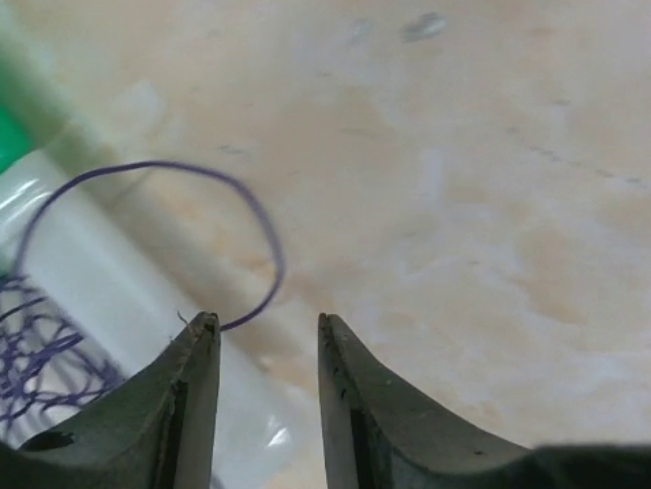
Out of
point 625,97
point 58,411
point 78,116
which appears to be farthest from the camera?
point 58,411

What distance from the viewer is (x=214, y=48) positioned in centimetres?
15.8

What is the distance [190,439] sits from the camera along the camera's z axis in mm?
91

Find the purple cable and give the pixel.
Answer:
(14, 358)

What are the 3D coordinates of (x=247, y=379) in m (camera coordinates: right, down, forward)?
(-0.025, 0.042, 0.183)

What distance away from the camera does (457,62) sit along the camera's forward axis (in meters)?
0.14

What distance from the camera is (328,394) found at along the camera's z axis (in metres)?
0.12

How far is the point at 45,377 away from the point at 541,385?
0.20m

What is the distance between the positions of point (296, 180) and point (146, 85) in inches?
2.08

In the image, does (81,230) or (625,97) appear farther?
(81,230)

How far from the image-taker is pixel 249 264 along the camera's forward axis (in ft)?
0.64

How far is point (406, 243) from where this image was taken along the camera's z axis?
0.17 metres

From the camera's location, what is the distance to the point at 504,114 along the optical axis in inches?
5.65

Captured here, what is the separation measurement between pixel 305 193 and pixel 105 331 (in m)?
0.07

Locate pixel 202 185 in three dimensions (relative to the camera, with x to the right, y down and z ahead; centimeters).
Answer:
(-3.9, -1.9, 18.4)

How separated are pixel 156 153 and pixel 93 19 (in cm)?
4.3

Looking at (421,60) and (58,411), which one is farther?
(58,411)

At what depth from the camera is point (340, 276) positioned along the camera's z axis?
0.19m
